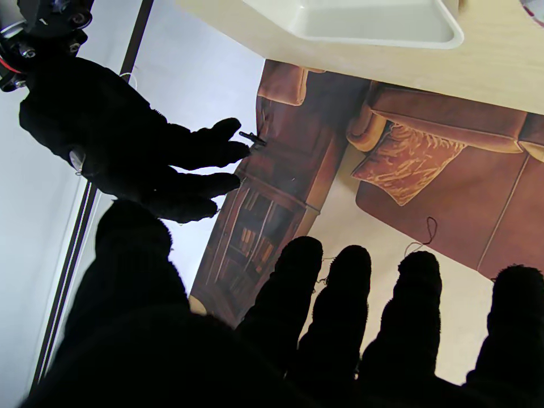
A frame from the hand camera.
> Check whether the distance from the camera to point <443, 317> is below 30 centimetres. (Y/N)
N
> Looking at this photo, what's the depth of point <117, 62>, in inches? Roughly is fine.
34 inches.
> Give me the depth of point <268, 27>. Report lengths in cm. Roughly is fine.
Approximately 66 centimetres.
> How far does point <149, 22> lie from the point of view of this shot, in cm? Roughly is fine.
87 centimetres from the camera.
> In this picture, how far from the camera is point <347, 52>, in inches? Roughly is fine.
24 inches.
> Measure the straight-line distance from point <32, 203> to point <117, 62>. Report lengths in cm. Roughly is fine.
About 44 centimetres.
